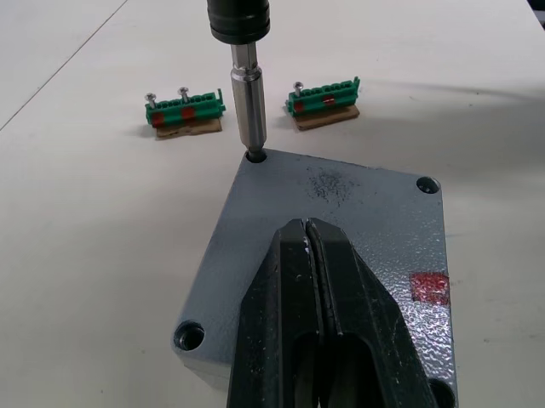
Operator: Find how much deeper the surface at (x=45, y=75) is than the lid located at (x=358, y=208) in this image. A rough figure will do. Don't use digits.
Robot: Five inches
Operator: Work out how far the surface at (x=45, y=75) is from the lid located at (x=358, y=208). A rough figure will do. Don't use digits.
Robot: Ten inches
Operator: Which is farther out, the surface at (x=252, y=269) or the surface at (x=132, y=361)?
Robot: The surface at (x=132, y=361)
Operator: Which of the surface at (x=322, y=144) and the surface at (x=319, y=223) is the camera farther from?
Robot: The surface at (x=322, y=144)
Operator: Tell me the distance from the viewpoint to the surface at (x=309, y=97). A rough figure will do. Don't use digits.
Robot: Eight inches
